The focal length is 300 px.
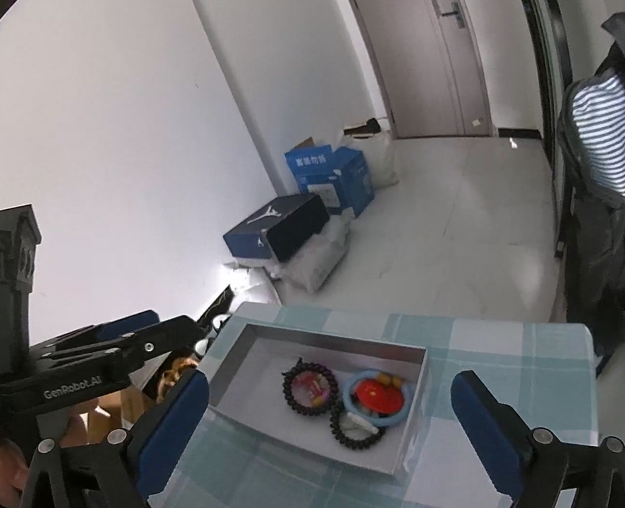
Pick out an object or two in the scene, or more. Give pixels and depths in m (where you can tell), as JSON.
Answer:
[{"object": "light-blue ring", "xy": [400, 415]}, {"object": "teal-and-white checked tablecloth", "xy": [491, 352], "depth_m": 0.224}, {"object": "red disc", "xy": [379, 393], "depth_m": 0.223}, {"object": "striped blue-and-white cloth", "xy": [602, 132]}, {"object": "grey tray", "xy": [247, 352], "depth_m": 0.284}]

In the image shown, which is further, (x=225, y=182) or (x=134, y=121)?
(x=225, y=182)

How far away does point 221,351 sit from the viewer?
0.357m

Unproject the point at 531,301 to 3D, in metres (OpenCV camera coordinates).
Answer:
(0.640, 0.123, 0.684)

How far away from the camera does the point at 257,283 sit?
1071 mm

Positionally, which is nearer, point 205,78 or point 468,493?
point 468,493

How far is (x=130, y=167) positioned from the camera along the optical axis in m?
0.826

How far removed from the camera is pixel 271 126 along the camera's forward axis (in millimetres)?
1332

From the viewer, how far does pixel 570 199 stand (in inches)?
24.11

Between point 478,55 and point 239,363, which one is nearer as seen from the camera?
point 239,363

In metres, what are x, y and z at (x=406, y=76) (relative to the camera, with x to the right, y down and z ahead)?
(0.694, -1.405, 1.917)

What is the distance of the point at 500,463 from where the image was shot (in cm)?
5.3

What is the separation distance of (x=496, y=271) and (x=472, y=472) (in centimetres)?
84.5

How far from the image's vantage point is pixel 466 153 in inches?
65.56

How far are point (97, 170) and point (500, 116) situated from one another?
7.794ft

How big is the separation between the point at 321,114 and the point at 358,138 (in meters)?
0.382

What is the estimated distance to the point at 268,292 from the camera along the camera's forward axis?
1063 mm

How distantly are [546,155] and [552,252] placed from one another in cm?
105.8
